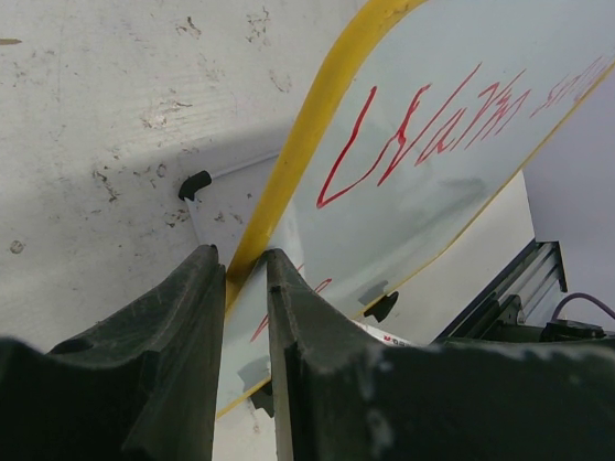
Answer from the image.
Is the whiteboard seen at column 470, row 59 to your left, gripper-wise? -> No
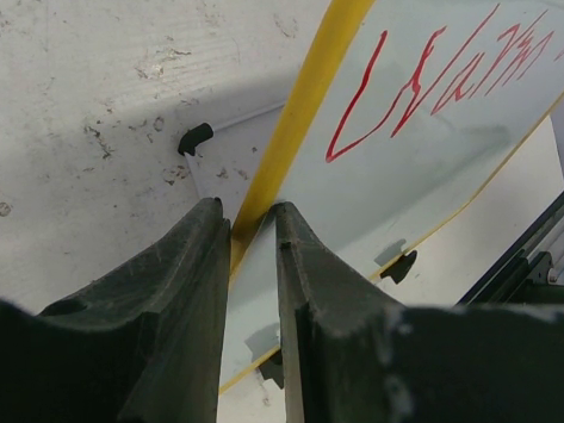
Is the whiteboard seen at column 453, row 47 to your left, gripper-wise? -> No
